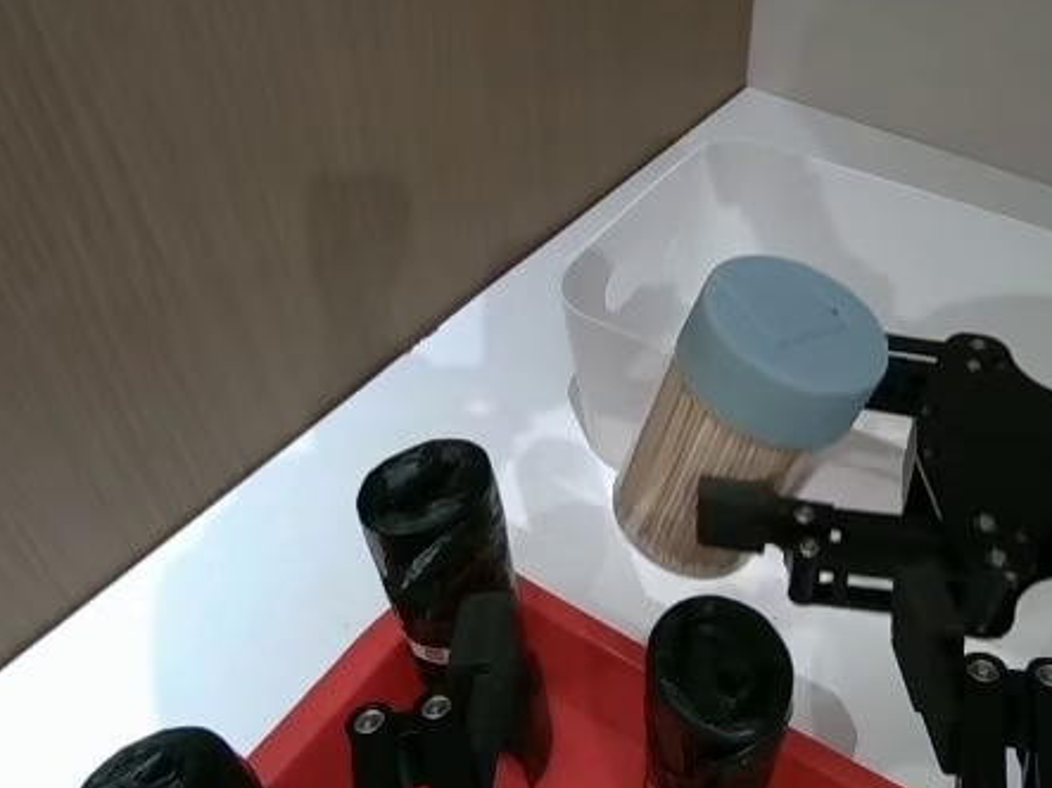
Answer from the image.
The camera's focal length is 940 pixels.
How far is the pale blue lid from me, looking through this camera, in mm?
222 mm

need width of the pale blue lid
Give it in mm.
45 mm

